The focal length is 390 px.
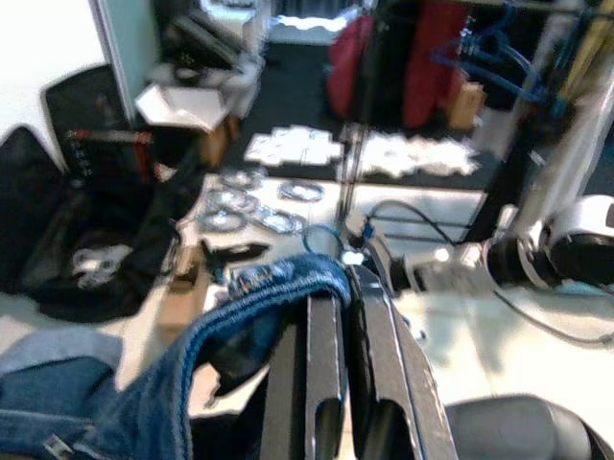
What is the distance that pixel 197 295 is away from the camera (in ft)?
3.573

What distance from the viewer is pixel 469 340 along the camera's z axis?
1188 mm

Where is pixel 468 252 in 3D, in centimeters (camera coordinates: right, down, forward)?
(27.6, 4.1, 68.1)

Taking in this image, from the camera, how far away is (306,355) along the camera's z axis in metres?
0.074

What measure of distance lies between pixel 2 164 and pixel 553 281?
1.327m

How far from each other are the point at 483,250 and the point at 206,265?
91.5cm

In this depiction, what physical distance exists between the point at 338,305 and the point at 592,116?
45.21 inches

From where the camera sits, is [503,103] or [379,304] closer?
[379,304]

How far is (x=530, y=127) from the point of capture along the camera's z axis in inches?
40.44

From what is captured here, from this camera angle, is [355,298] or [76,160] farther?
[76,160]

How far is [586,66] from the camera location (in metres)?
0.950

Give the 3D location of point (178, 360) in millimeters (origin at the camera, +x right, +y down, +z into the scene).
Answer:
(-26, 27, 78)

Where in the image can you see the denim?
[220,332]

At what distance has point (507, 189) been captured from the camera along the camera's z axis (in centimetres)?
109.9

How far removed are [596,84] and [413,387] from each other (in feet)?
3.879

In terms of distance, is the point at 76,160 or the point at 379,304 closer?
the point at 379,304

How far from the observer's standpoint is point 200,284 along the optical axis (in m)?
1.108

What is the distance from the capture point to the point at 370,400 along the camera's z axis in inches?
2.68
